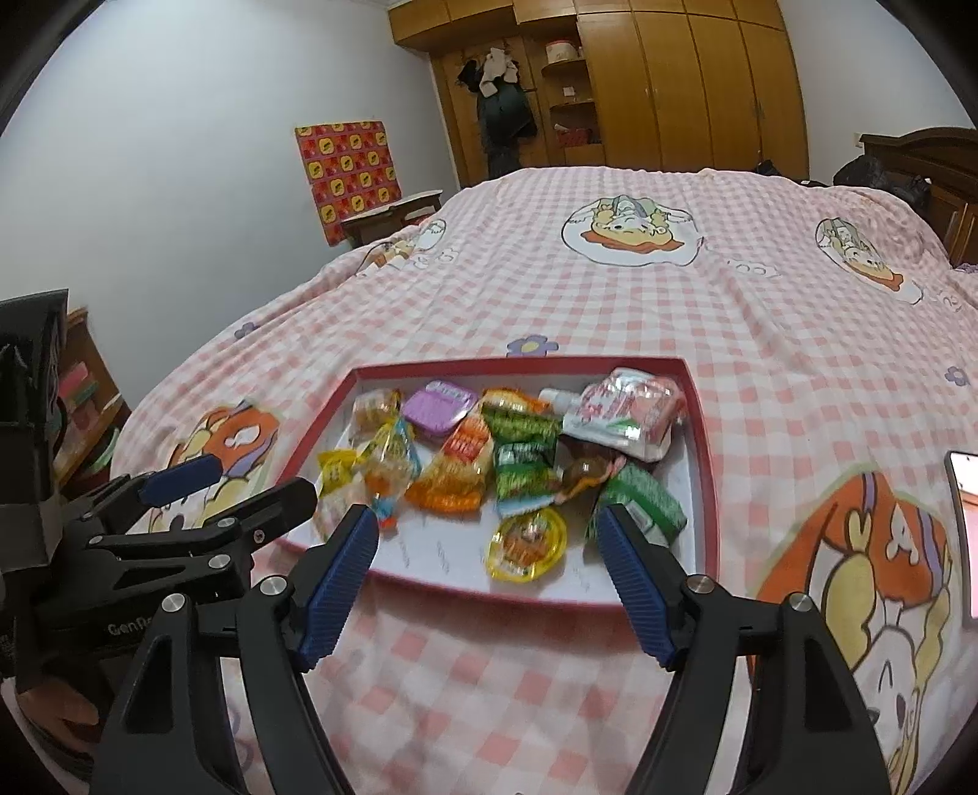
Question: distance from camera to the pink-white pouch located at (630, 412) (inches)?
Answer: Maybe 8.5 in.

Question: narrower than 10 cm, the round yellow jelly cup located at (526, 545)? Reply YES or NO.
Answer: YES

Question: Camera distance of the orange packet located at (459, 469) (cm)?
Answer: The orange packet located at (459, 469) sits about 22.9 cm away.

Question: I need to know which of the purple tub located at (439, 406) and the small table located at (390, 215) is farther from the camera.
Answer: It's the small table.

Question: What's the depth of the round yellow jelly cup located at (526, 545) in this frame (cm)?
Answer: The camera is 18.6 cm from the round yellow jelly cup located at (526, 545).

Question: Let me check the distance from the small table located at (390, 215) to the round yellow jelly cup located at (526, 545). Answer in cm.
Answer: approx 219.1 cm

